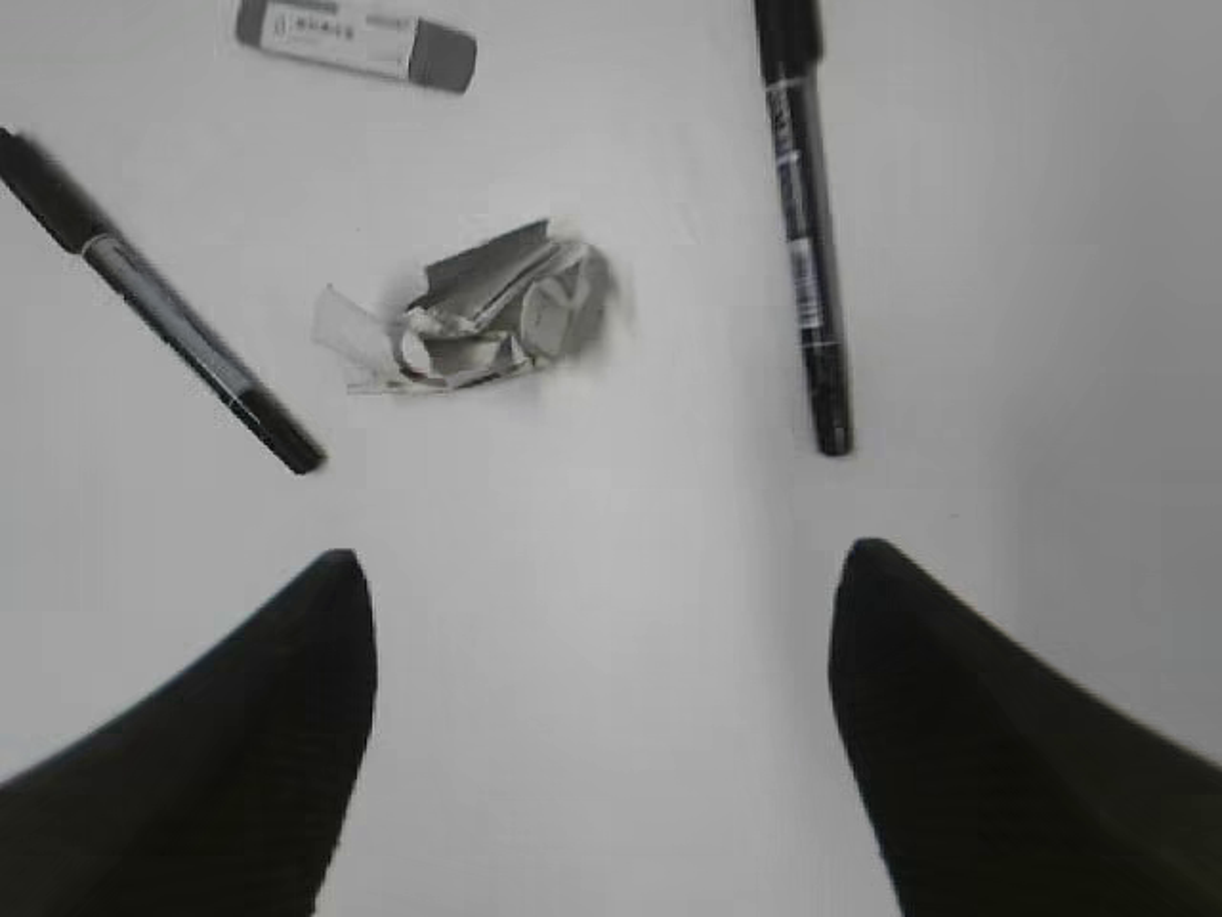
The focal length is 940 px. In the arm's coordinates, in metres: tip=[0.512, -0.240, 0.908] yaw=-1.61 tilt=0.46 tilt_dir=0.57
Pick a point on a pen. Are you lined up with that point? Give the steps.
Pen: at (35, 180)
Spot straight below the gripper: (725, 497)
Error right in the image ≈ -0.197 m
Error up in the image ≈ 0.086 m
Image right, in the arm's axes = (cos(yaw), sin(yaw)) = (cos(-1.61), sin(-1.61)) = (-0.039, -0.999)
Image up, in the arm's axes = (-sin(yaw), cos(yaw)) = (0.999, -0.039)
Move = error right * image right + error up * image up = -0.197 * (-0.039, -0.999) + 0.086 * (0.999, -0.039) = (0.094, 0.193) m
New position = tip + move = (0.512, -0.240) + (0.094, 0.193) = (0.606, -0.047) m
Distance to move = sqrt(0.094^2 + 0.193^2) = 0.215 m
Lined up (within 0.02 m)? 0.215 >= 0.02, so no
